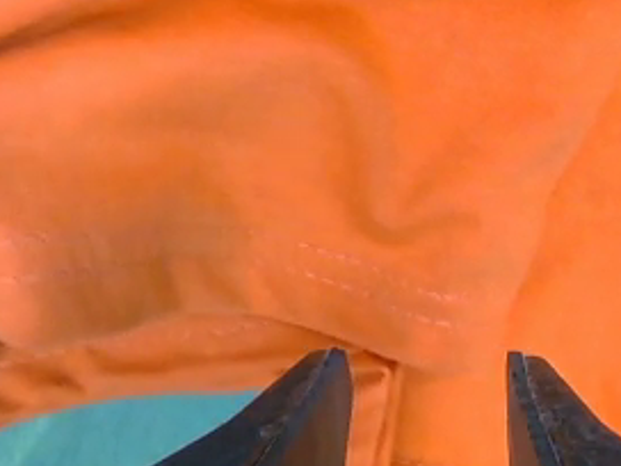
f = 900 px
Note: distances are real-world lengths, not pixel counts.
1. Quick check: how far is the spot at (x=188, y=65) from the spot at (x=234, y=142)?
As the crow flies, the spot at (x=188, y=65) to the spot at (x=234, y=142) is 1.8 centimeters.
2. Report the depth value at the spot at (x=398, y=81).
The estimated depth of the spot at (x=398, y=81) from the camera is 17.8 centimeters.
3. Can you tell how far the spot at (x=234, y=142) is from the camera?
Measured from the camera, the spot at (x=234, y=142) is 16.9 centimeters away.
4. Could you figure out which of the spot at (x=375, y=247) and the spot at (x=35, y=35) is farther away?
Between the spot at (x=375, y=247) and the spot at (x=35, y=35), the greater distance from the camera belongs to the spot at (x=375, y=247).
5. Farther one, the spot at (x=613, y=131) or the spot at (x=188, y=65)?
Comparing how far the spot at (x=613, y=131) and the spot at (x=188, y=65) are from the camera, the farther is the spot at (x=613, y=131).
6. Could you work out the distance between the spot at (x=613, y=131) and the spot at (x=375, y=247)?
The straight-line distance between the spot at (x=613, y=131) and the spot at (x=375, y=247) is 5.8 centimeters.
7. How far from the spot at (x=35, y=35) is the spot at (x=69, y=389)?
From the spot at (x=69, y=389) to the spot at (x=35, y=35) it is 8.4 centimeters.
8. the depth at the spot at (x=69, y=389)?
The spot at (x=69, y=389) has a depth from the camera of 20.3 centimeters.
